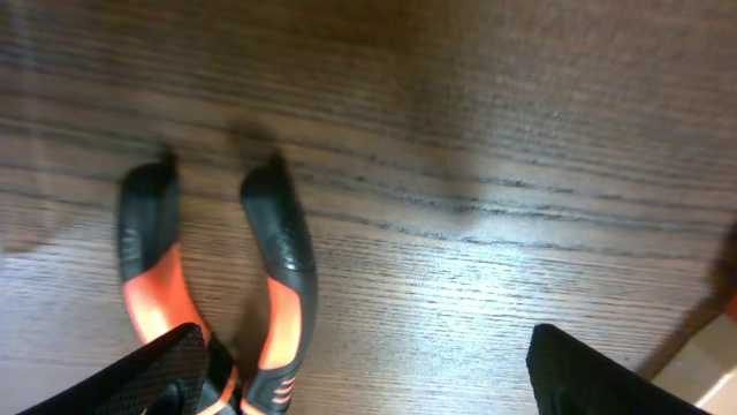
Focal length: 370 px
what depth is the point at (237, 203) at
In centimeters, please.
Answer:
10.9
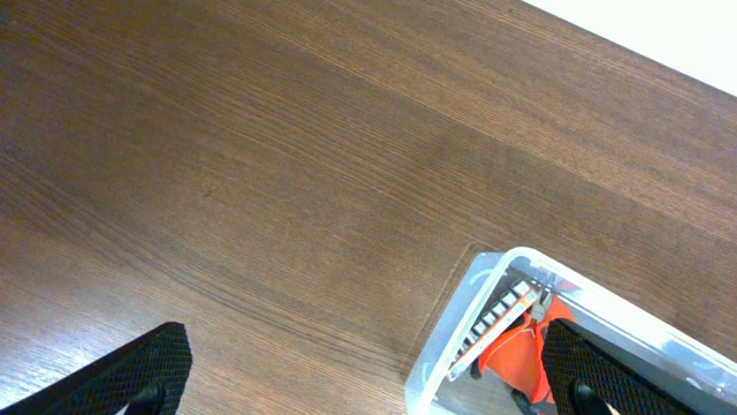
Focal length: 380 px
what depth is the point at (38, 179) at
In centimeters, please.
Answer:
37.7
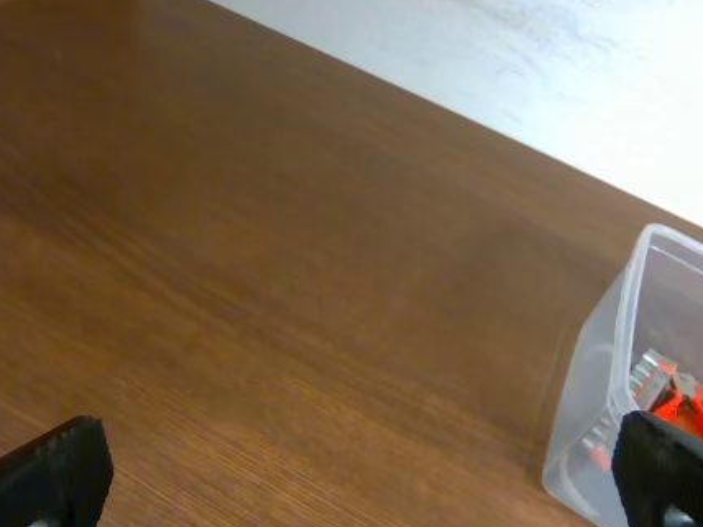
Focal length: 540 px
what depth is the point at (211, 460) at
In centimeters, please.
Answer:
27.6
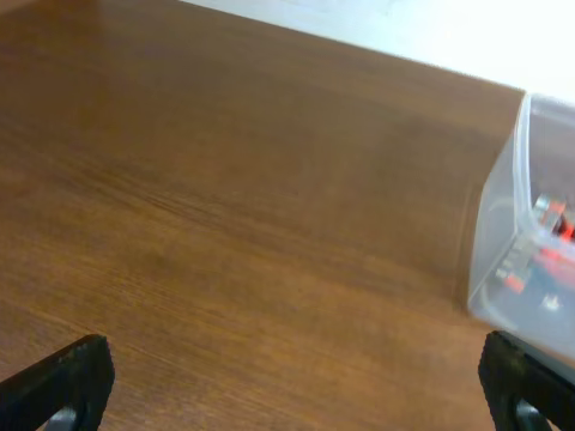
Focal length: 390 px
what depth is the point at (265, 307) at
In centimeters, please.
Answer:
26.6
